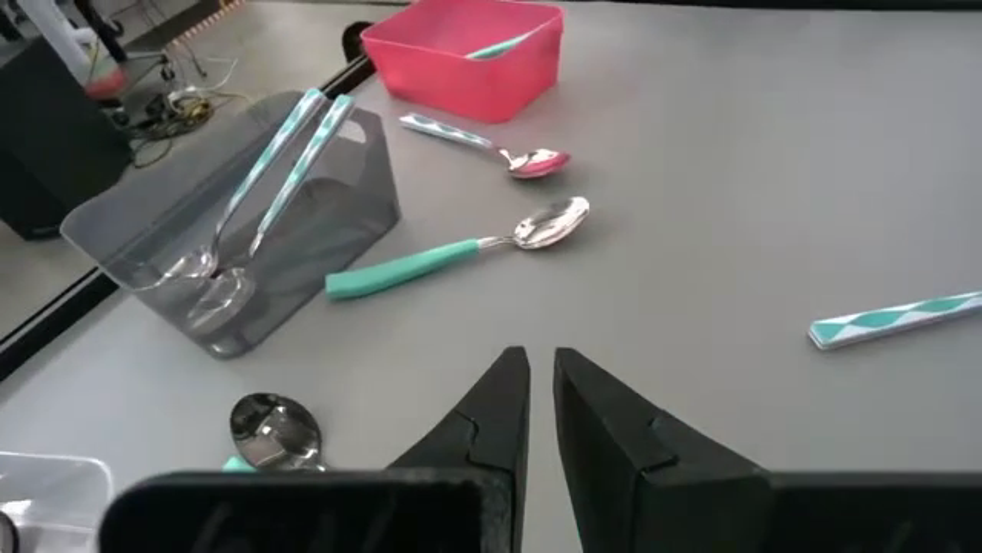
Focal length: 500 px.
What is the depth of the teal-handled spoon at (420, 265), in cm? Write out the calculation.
Physical size ≈ 18.9 cm
Edge pixels: (329, 295), (587, 213)
Size in the image = √((587 - 329)² + (295 - 213)²) = 271 px
Distance from the camera = focal length · physical size / size in the image = 500 · 18.9 / 271 = 34.9 cm
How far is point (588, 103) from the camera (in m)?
0.477
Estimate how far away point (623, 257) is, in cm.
33.9
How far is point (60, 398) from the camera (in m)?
0.330
